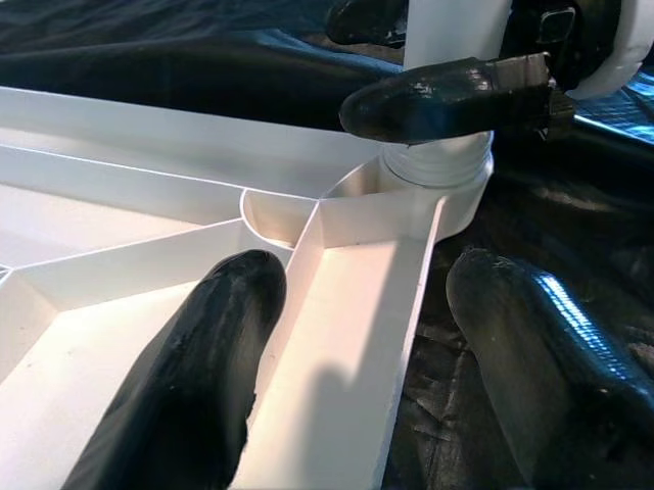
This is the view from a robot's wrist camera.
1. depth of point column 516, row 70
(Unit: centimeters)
The camera is 13.3 centimeters from point column 516, row 70.
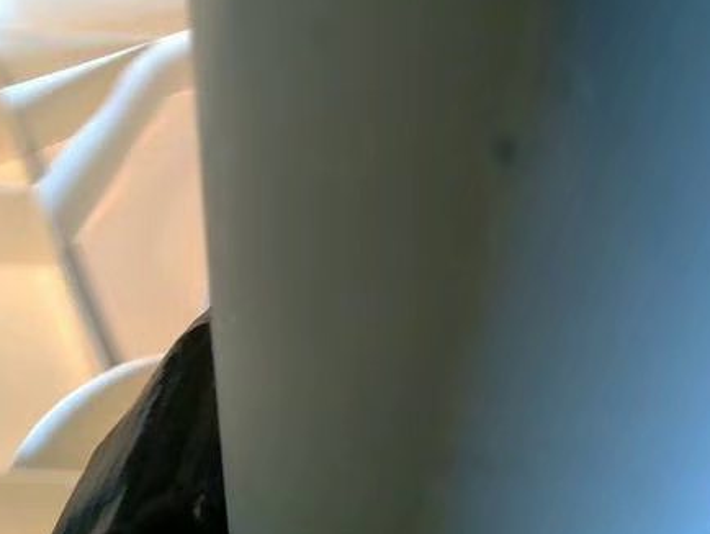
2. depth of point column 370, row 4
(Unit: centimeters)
The camera is 4.6 centimeters from point column 370, row 4.
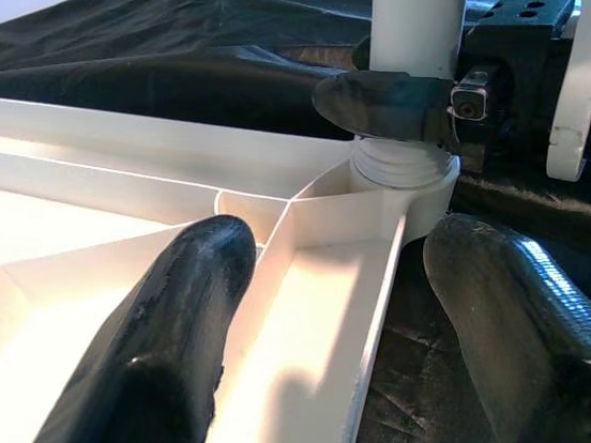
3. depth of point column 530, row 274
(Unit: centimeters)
The camera is 6.7 centimeters from point column 530, row 274.
